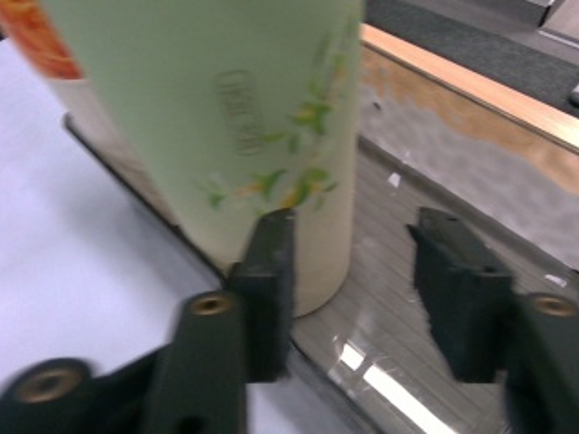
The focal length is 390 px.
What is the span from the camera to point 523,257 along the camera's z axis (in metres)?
0.22

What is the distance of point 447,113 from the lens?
0.688 ft

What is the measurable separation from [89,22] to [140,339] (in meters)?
0.18

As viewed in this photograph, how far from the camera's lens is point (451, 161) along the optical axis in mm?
234

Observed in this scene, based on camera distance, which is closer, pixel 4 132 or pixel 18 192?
pixel 18 192

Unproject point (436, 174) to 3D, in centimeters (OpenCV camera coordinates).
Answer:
(9.7, -2.8, 25.2)

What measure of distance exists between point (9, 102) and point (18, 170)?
3.36 inches

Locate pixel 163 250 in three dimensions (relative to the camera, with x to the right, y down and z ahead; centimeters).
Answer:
(-7.8, 2.1, 25.4)

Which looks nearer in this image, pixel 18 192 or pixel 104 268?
pixel 104 268

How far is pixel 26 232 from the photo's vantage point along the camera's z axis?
275 mm

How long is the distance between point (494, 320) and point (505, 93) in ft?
1.04

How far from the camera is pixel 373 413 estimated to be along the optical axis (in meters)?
0.19

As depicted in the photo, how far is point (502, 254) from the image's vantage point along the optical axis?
22.3 centimetres

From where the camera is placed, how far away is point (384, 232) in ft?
0.79

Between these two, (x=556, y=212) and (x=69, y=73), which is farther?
(x=556, y=212)

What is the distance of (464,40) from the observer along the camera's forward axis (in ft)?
4.33

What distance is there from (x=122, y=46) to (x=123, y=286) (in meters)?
0.18
